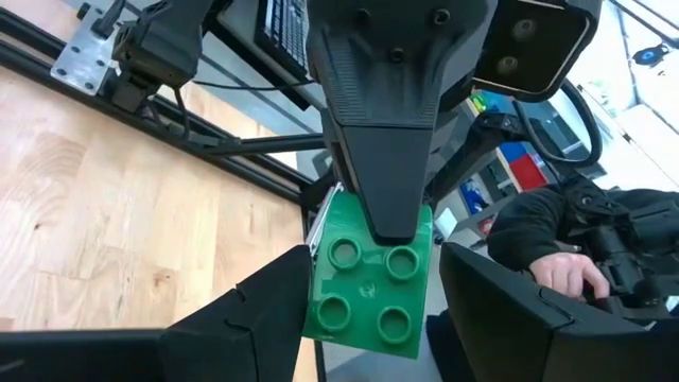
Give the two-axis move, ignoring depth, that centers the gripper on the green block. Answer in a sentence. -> Move 3 mm left and 3 mm down to align with the green block.
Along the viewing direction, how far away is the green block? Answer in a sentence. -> The green block sits about 97 mm away.
